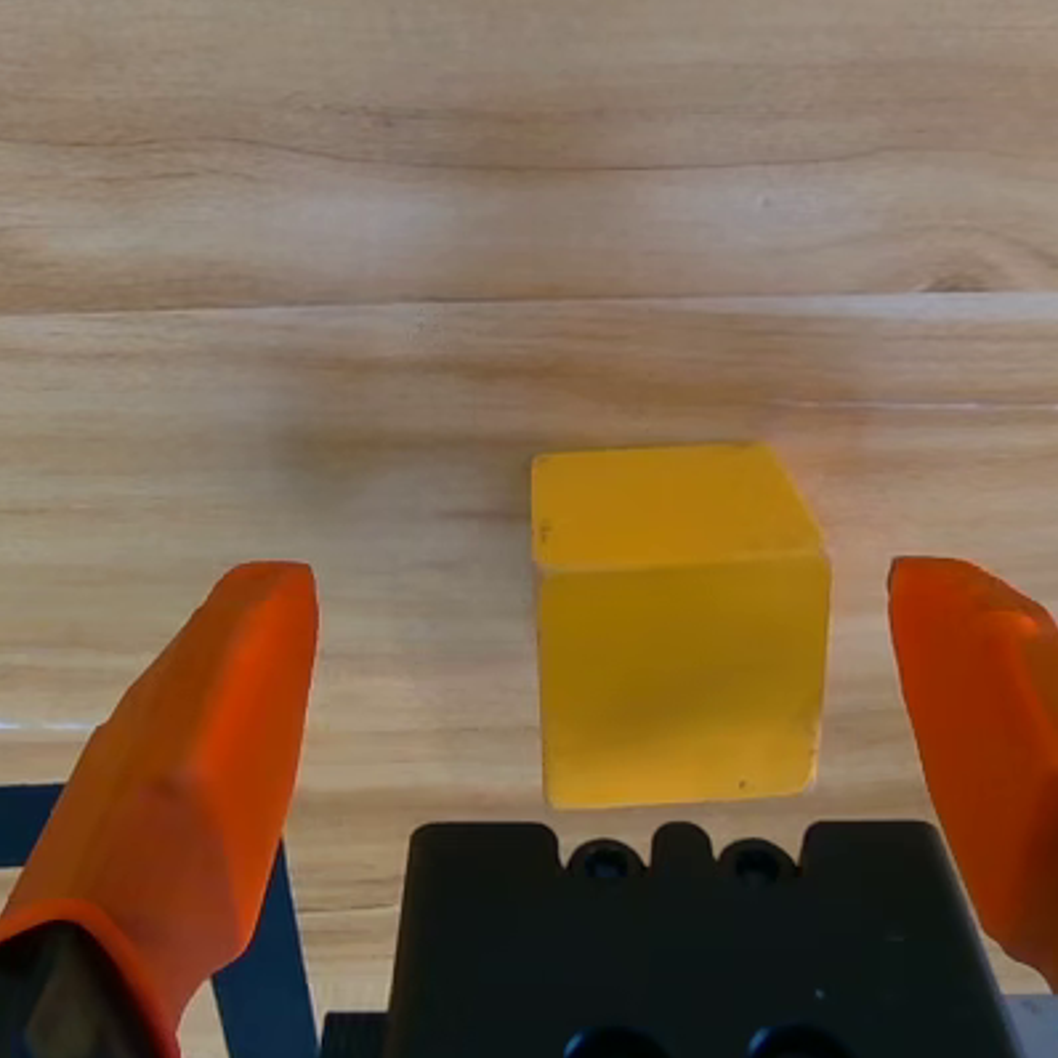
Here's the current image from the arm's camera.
(1) Confirm or deny: the yellow cube @ <673, 620> is wider than 2 centimetres. Return a boolean.
Solution: true
